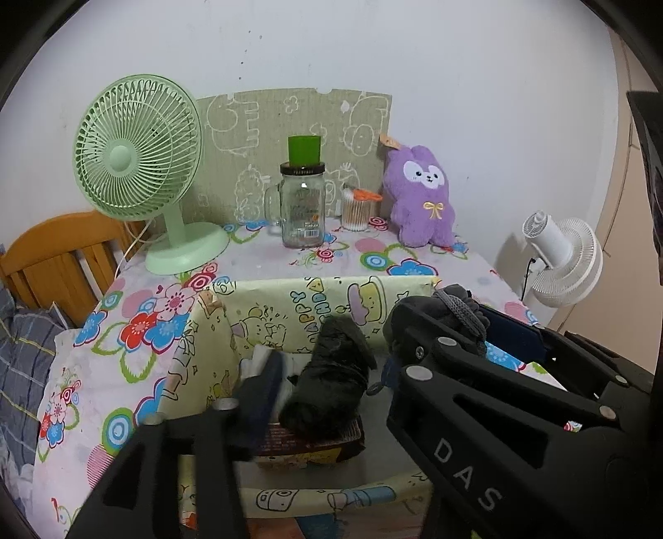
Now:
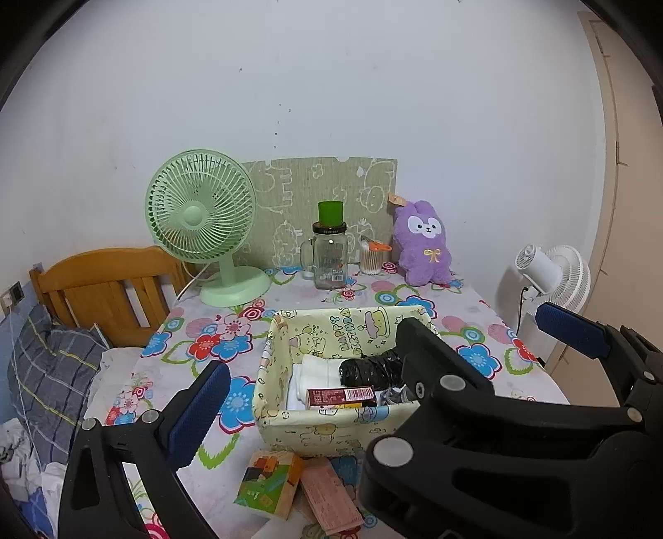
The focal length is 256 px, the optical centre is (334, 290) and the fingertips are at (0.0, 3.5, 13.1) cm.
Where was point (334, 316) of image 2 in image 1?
[297, 291]
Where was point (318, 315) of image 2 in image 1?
[272, 289]
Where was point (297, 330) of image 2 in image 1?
[241, 313]
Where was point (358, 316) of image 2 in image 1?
[336, 291]
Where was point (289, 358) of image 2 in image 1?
[231, 354]
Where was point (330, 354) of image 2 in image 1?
[294, 347]
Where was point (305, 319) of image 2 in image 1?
[252, 295]
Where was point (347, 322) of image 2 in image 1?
[318, 301]
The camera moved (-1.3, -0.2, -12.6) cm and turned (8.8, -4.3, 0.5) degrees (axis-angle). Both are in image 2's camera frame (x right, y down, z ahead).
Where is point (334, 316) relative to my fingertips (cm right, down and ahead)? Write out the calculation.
Same point in image 1: (297, 291)
Lens distortion: small
Corrected for the turn = (297, 291) rotated by (-8.8, 4.3, -0.5) degrees = (316, 331)
Shift in x = 316 - 334 = -18 px
Pixels from centre = 316 - 334 = -18 px
Depth = (focal length * move right - pixels from centre * move ahead) / shift = (256 * (-1.3) - (-18) * (-12.6)) / (-18) = (-332.8 - 226.8) / (-18) = -559.6 / (-18) = 31.1 cm
Right of the camera = (x - centre x) * depth / focal length = (334 - 334) * 31.1 / 256 = 0.0 cm
Down from the camera = (y - centre y) * depth / focal length = (316 - 290) * 31.1 / 256 = 3.2 cm
Offset = (right, down, depth) - fingertips = (0.0, 3.2, 31.1) - (0.0, 3.5, 13.1) = (0.0, -0.3, 18.0) cm
Between the fingers? no
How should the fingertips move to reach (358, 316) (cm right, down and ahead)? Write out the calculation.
Same point in image 1: (336, 291)
Lens distortion: small
Corrected for the turn = (336, 291) rotated by (-8.8, 4.3, -0.5) degrees = (356, 331)
Shift in y = 331 - 316 = 15 px
Pixels from centre = 331 - 290 = 41 px
Depth = (focal length * move down - pixels from centre * move ahead) / shift = (256 * (-0.2) - 41 * (-12.6)) / 15 = (-51.2 - (-516.6)) / 15 = 465.4 / 15 = 31.0 cm
Right of the camera = (x - centre x) * depth / focal length = (358 - 334) * 31.0 / 256 = 2.9 cm
Down from the camera = (y - centre y) * depth / focal length = (316 - 290) * 31.0 / 256 = 3.1 cm
Offset = (right, down, depth) - fingertips = (2.9, 3.1, 31.0) - (0.0, 3.5, 13.1) = (2.9, -0.4, 17.9) cm
Between the fingers? no
